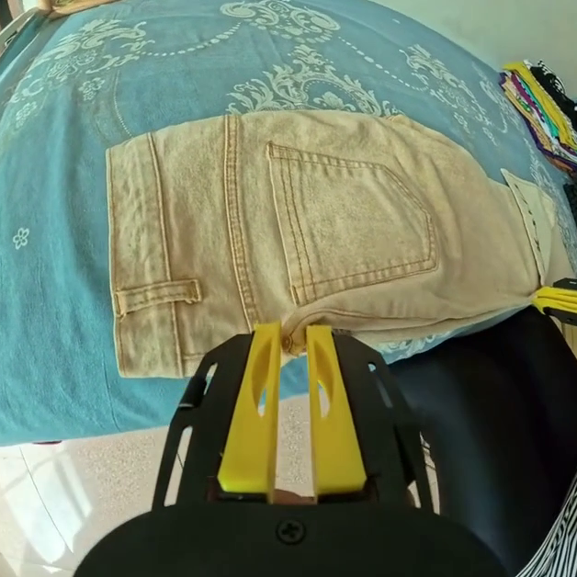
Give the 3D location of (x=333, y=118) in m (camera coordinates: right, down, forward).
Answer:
(0.059, -0.238, 0.321)

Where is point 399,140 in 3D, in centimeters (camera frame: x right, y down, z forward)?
(16.2, -23.0, 34.2)

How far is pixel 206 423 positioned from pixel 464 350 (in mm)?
462

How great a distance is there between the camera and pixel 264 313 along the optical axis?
231mm

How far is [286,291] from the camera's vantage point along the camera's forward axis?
9.48 inches

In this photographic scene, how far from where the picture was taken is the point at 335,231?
0.868 feet

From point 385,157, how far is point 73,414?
489mm

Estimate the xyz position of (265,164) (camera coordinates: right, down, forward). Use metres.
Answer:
(-0.025, -0.142, 0.282)

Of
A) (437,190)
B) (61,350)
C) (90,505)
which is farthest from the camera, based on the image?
(90,505)

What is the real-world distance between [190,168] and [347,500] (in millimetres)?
285

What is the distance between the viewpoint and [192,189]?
9.39 inches

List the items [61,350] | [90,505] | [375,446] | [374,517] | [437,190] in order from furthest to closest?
[90,505], [437,190], [61,350], [375,446], [374,517]

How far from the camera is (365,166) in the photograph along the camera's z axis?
0.315 metres

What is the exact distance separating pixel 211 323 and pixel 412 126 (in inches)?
16.78

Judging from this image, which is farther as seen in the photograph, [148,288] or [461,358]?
[461,358]

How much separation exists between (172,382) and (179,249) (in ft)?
0.399

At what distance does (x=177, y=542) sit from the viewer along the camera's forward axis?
34 mm

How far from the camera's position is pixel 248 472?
0.182 ft

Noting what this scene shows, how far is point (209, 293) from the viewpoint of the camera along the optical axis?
0.219m

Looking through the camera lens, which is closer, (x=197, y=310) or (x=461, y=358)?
(x=197, y=310)

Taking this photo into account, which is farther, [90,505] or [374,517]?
[90,505]

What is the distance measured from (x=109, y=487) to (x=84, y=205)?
984mm

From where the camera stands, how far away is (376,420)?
7.0 cm
